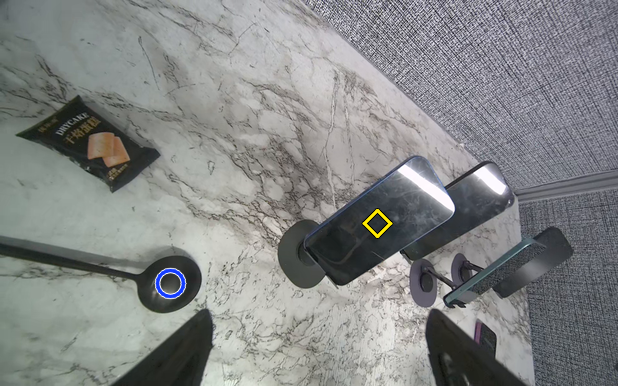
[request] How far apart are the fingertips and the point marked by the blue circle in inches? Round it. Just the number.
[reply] 7
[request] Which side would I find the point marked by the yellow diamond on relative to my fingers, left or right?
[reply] right
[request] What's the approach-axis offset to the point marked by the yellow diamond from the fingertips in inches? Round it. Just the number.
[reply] 5
